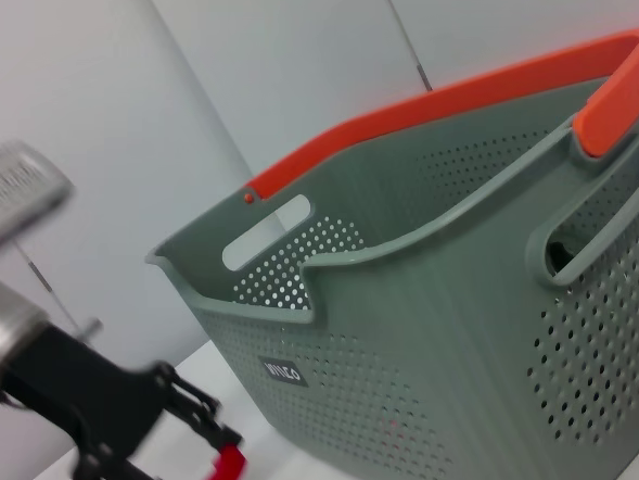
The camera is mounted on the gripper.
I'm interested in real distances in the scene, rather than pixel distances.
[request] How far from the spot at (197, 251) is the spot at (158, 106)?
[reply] My estimate is 340 mm.
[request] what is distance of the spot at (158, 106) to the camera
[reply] About 835 mm from the camera.
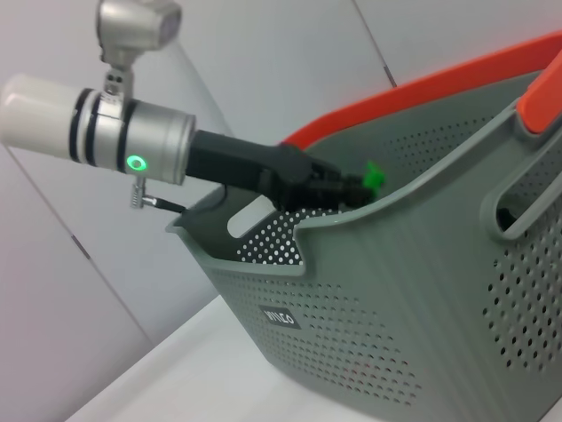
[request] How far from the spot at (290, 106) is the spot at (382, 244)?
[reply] My estimate is 438 mm.
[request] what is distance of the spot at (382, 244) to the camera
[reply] About 291 mm from the camera.
